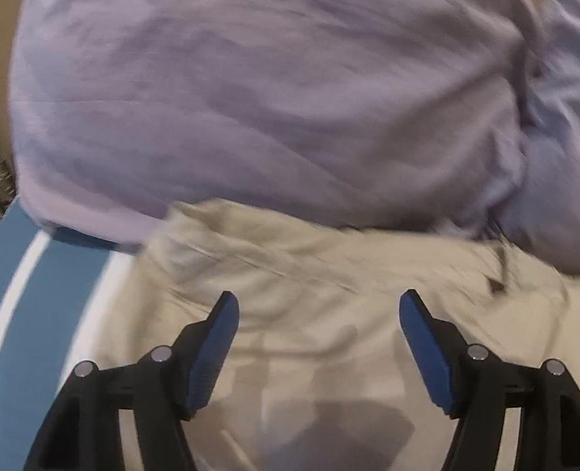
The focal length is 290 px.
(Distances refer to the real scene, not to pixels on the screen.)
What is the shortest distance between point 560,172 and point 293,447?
1.122 feet

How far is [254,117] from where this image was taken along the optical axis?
0.649 feet

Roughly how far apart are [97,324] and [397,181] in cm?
31.6

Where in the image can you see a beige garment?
[321, 294]

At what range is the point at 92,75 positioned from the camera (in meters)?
0.181

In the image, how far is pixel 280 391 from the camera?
0.180 m

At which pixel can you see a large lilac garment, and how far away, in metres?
(265, 81), 0.184 metres

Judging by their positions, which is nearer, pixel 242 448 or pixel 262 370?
pixel 242 448

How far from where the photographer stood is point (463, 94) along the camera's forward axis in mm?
208

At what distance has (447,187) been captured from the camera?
252mm

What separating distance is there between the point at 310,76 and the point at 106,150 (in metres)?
0.189

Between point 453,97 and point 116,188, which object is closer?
point 453,97

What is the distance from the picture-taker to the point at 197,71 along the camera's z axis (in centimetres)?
18.0

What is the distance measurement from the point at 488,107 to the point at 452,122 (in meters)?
0.057

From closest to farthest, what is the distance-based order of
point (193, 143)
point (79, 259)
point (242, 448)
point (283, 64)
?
1. point (242, 448)
2. point (283, 64)
3. point (193, 143)
4. point (79, 259)

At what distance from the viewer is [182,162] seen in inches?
8.75

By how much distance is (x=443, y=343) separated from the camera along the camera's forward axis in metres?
0.079

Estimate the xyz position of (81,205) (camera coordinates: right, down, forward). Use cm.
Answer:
(-23.6, -3.0, 26.4)

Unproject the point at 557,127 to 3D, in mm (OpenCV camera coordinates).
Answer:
(269, -109, 184)
